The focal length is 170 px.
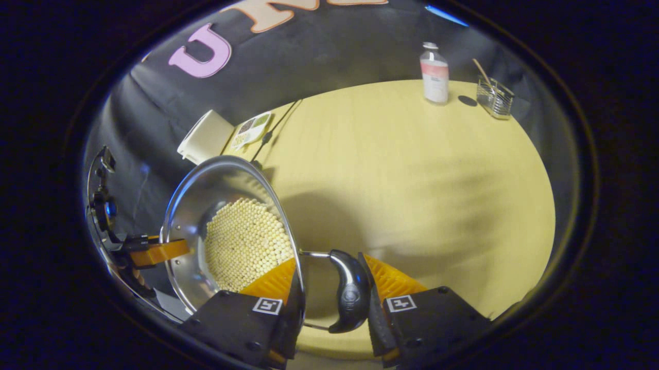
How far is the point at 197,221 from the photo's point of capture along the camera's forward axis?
0.205 meters

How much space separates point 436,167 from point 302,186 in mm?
248

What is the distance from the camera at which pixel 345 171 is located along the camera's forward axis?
0.295 m

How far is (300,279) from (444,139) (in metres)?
0.327

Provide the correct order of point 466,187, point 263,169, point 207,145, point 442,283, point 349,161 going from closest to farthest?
point 442,283
point 466,187
point 349,161
point 263,169
point 207,145

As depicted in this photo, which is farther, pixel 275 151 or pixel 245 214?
pixel 275 151

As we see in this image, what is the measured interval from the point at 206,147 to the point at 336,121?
467 millimetres

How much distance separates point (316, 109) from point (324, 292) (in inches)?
19.60

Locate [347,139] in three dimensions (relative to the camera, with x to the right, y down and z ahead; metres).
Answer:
(0.035, -0.118, 0.329)

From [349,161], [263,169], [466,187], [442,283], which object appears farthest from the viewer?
[263,169]

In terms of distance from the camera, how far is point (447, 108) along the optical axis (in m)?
0.267

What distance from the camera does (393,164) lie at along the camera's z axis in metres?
0.264

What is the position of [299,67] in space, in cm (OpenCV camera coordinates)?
(-9.0, -40.8, 35.4)

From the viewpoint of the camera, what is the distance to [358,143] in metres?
0.314

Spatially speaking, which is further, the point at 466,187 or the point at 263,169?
the point at 263,169

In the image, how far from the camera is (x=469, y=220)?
6.78 inches

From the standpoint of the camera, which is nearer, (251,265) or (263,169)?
(251,265)

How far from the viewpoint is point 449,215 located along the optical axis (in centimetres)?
19.1

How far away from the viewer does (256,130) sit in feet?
1.517

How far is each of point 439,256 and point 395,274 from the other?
0.434ft

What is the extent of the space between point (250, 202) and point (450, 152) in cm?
33.1

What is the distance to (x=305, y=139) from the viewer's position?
379mm

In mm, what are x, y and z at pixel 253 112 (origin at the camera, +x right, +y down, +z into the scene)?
(-299, -338, 528)
